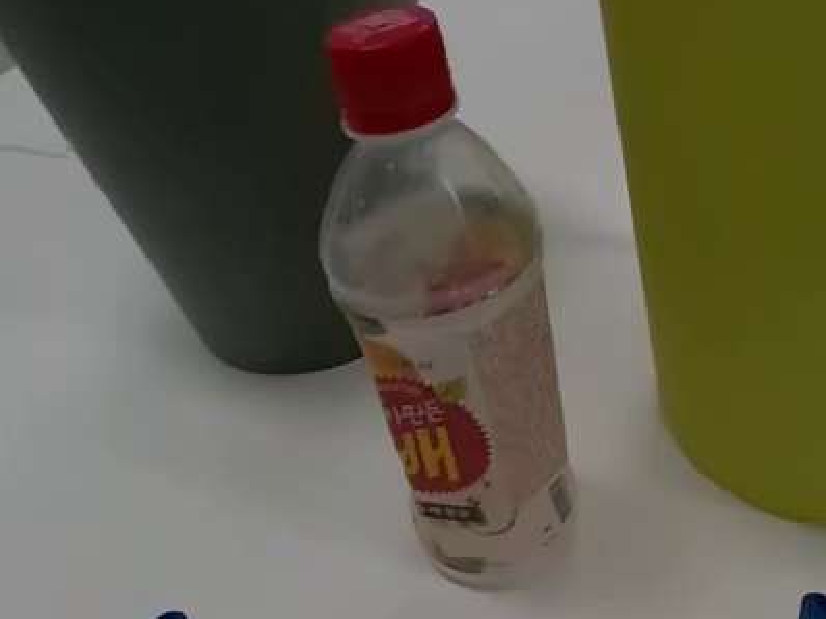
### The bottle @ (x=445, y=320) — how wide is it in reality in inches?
About 2.4 inches

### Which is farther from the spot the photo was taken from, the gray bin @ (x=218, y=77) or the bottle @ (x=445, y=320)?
The gray bin

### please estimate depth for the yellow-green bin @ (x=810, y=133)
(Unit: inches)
About 7.8 inches

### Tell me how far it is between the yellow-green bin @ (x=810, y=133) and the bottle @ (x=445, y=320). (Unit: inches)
About 4.2 inches

